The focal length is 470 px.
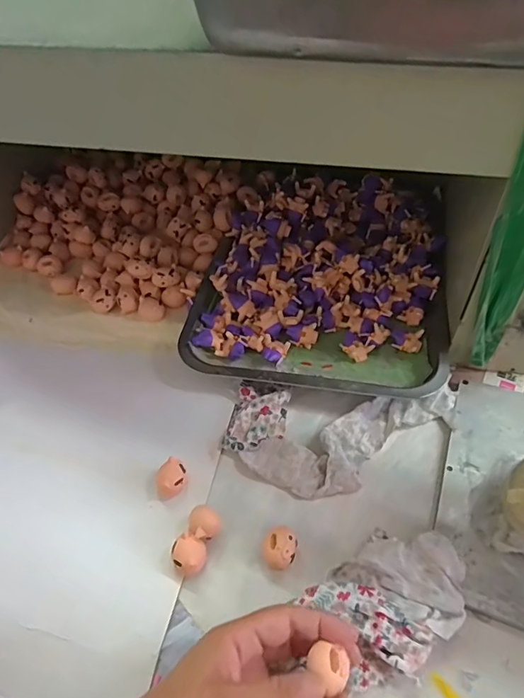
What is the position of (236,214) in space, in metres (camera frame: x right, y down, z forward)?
(-0.031, -0.166, 0.581)

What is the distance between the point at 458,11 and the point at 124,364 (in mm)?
402

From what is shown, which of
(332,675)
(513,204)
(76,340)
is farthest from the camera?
(76,340)

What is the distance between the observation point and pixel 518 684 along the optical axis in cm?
31.3

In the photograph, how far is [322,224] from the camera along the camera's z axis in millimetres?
571

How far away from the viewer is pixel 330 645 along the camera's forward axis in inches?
11.62

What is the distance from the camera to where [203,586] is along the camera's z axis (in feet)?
1.19

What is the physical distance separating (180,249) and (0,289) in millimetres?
220

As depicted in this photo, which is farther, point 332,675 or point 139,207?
point 139,207

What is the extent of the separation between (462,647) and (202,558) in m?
0.20

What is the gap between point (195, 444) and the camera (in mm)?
435

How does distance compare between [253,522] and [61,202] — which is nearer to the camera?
[253,522]

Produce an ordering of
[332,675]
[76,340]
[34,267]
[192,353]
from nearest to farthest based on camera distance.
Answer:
[332,675], [192,353], [76,340], [34,267]

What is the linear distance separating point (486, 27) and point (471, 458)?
315mm

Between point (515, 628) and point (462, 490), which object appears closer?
point (515, 628)

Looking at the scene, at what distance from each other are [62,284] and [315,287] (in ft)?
0.96

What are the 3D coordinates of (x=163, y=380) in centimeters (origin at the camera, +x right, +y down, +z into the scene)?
(-10.1, 3.2, 48.2)

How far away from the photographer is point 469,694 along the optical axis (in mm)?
313

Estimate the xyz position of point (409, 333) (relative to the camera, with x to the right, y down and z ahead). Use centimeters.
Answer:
(14.8, -1.5, 47.3)

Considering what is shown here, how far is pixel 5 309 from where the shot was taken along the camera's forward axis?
54.7cm

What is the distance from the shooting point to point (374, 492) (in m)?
0.40

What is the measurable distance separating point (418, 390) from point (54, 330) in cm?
39.0

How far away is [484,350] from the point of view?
17.53 inches
